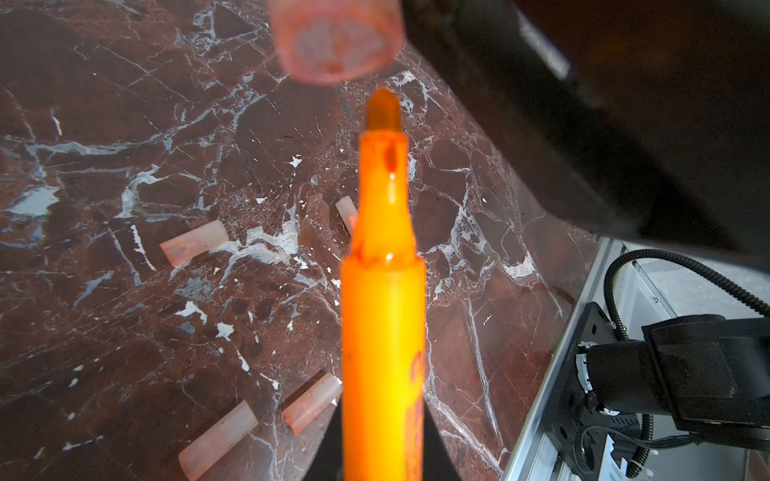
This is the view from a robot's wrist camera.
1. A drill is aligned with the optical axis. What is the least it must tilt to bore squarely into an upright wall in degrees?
53
